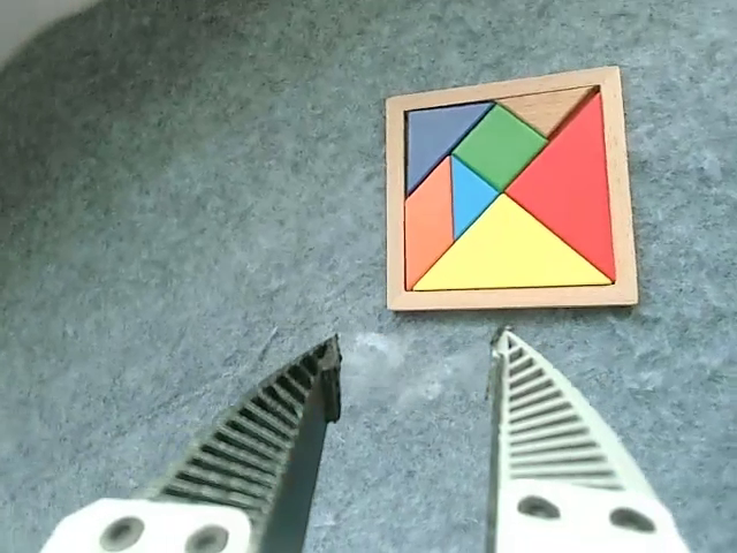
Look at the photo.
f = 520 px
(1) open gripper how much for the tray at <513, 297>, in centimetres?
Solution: 11.9
